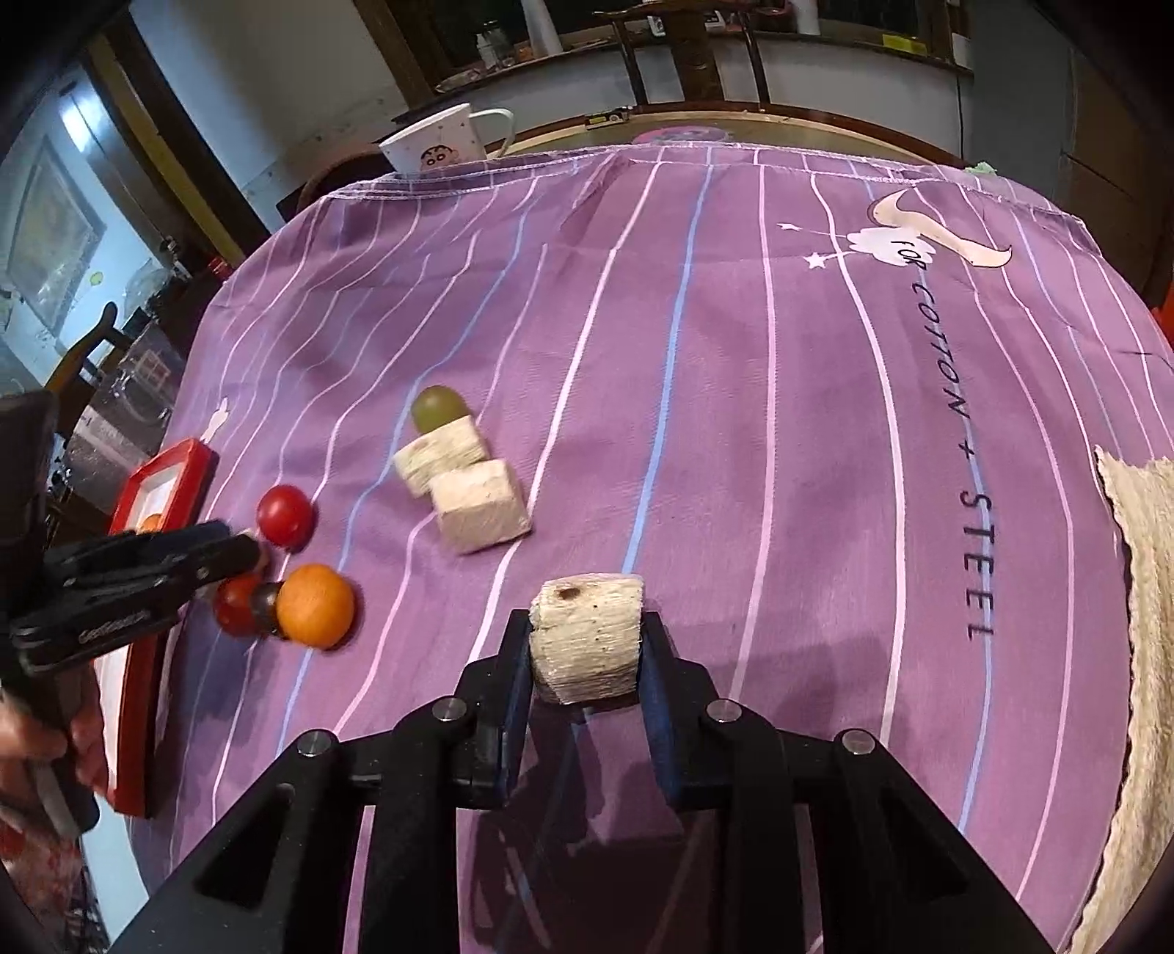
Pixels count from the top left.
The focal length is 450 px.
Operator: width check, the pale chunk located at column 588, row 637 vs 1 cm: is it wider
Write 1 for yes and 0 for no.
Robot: 1
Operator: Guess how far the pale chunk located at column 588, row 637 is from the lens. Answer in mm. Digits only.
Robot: 103
